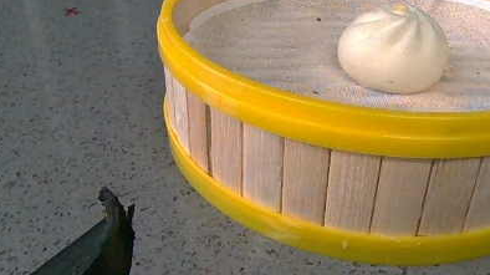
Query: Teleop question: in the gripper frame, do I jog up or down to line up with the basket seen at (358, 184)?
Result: down
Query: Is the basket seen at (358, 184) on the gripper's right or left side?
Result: right
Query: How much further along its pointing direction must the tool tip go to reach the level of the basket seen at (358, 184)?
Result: ~2.6 in
